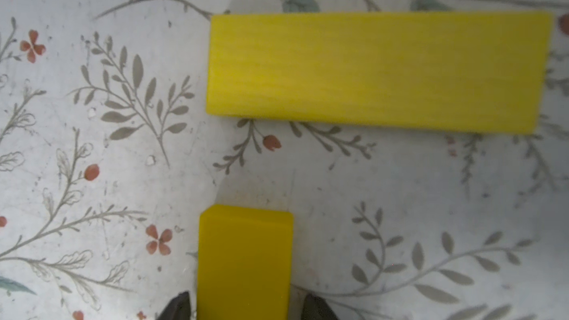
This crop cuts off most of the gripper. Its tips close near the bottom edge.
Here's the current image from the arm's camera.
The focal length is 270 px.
* **required lateral move for the long yellow block near <448, 71>:** Right.
* **jaw tips to the long yellow block near <448, 71> forward along the gripper's axis:** 1 cm.
